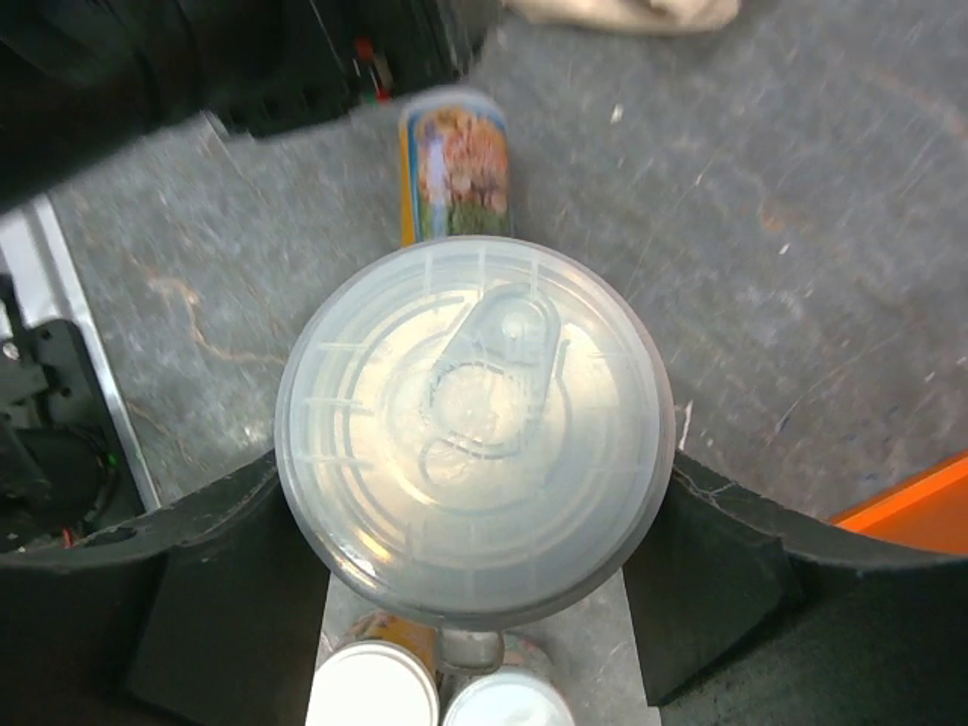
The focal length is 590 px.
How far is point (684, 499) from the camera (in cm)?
9.4
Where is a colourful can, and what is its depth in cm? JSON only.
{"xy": [456, 159], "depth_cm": 33.1}
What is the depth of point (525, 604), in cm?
9.0
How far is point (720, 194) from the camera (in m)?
0.395
